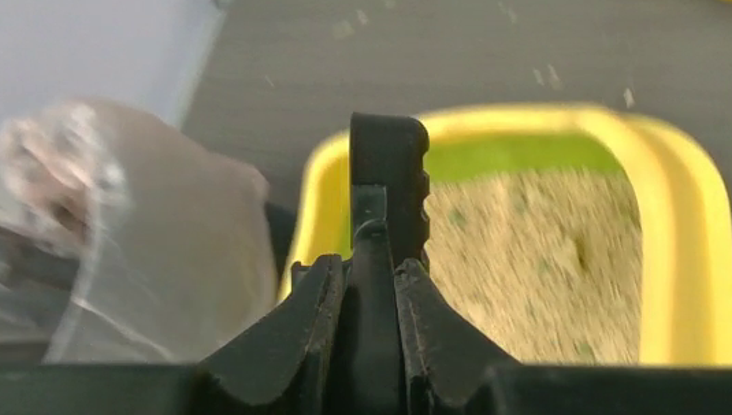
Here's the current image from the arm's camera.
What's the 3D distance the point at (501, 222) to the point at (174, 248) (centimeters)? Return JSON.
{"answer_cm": 24.0}
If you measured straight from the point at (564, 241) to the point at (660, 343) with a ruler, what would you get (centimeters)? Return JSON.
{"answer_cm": 15.8}
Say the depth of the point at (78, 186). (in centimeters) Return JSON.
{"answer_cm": 42.1}
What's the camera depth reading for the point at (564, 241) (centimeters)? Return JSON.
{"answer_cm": 41.8}
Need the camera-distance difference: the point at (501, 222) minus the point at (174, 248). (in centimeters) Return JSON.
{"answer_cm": 10.0}
